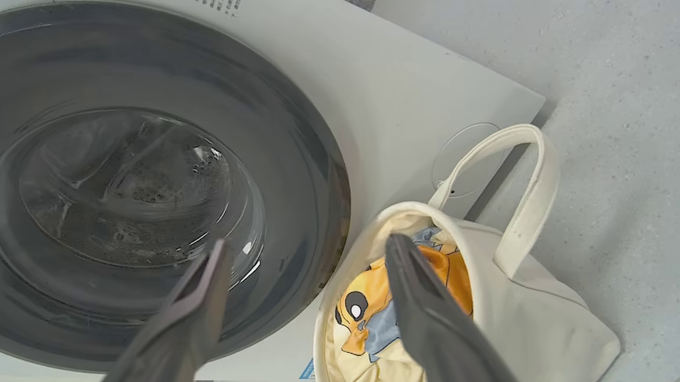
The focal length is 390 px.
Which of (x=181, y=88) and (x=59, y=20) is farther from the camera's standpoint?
(x=181, y=88)

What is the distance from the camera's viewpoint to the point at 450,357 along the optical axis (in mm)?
74

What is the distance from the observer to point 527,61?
2.015 ft

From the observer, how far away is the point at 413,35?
42.7cm

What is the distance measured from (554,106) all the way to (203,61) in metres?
0.476

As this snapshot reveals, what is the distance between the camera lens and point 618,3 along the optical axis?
512mm

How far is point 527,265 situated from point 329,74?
0.287 meters

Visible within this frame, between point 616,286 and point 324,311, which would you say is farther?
point 324,311

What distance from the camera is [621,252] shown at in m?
0.451

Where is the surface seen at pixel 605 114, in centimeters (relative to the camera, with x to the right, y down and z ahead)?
(32.7, -9.5, 49.9)

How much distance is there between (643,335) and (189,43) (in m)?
0.525

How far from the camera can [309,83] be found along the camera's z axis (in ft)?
1.350

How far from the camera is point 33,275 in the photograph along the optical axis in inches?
17.24

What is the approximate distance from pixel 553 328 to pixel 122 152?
0.484 m

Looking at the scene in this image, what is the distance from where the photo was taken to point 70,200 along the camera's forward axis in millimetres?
425

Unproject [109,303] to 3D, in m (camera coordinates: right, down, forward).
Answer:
(-0.311, 0.152, 0.499)

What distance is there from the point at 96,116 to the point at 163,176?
0.373ft

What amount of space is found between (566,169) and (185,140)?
483 millimetres

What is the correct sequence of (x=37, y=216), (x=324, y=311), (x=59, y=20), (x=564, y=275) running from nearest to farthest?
(x=59, y=20) → (x=37, y=216) → (x=564, y=275) → (x=324, y=311)

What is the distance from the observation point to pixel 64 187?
1.358ft

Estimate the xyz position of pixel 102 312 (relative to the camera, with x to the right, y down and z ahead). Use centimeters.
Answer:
(-31.8, 16.3, 49.2)

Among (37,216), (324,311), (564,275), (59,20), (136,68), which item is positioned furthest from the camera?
(324,311)
